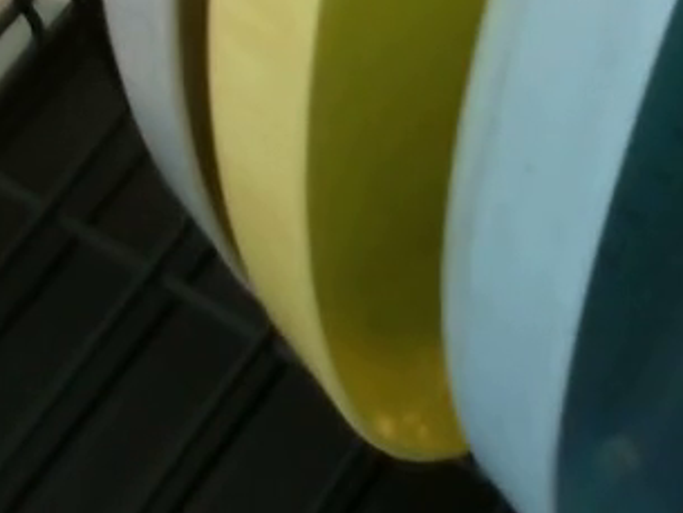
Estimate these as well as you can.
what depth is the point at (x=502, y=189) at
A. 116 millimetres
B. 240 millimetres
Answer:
A
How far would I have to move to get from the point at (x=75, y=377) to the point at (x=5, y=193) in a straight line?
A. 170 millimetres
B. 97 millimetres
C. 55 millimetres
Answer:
C
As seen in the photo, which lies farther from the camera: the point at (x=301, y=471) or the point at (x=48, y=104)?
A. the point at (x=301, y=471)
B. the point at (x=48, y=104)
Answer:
B
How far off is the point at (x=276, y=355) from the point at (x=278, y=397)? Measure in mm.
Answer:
11 millimetres
